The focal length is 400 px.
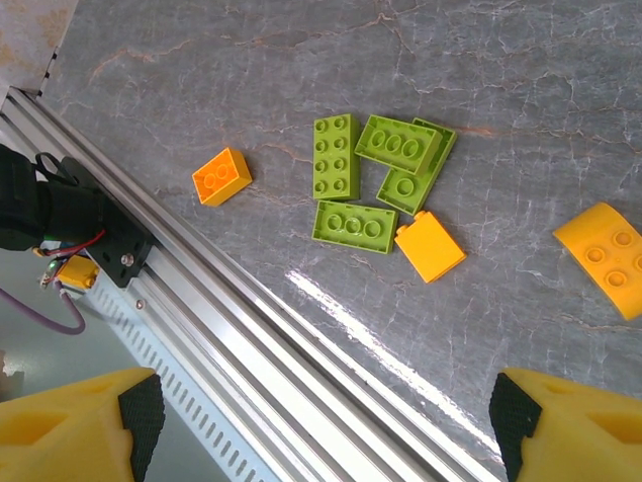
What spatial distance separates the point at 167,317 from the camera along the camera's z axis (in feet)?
1.32

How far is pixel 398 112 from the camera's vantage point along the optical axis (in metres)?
0.30

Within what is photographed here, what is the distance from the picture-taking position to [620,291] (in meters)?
0.21

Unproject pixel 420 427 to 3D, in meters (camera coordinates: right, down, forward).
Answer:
(0.070, 0.131, 0.276)

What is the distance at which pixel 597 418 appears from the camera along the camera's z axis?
68 millimetres

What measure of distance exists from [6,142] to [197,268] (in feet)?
1.46

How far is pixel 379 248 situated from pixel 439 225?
1.87 inches

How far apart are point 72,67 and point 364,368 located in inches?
21.19

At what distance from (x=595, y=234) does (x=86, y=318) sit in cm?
50.7

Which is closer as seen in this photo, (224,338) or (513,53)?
(513,53)

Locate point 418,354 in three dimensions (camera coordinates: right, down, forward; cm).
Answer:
(6.9, 8.1, 28.0)

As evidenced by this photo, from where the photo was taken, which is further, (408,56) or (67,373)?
(67,373)

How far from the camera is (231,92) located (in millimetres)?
382

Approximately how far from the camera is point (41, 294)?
0.52m

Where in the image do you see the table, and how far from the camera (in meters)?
(523, 78), 0.260 meters

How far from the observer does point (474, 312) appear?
0.866 feet

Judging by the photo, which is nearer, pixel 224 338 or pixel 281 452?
pixel 281 452

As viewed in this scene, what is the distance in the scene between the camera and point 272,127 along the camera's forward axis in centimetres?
35.6
